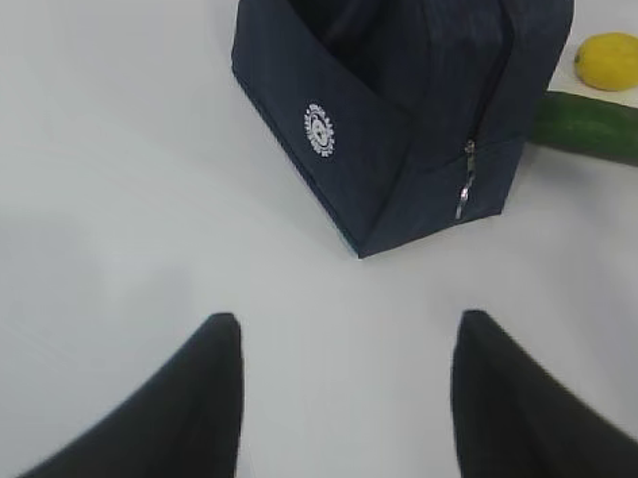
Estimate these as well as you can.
How far into the scene is pixel (96, 463), counting from the camera? Roughly is fine.
About 0.08 meters from the camera.
How far are pixel (158, 359) and pixel (230, 74) from each other? Roughly is fine.
The distance is about 0.24 meters.
what is distance of pixel (372, 234) to the camera
Roughly is fine.
0.40 meters.
I want to know how far pixel (158, 359) is from the camera. Roughly is fine.
That's 0.37 meters.
From the viewpoint of this shot, is pixel (66, 369) under 0.2 meters away? (Y/N)
N
Compute the depth of pixel (230, 74) in camera coordinates. Roughly is fine.
The camera is 0.52 meters from pixel (230, 74).
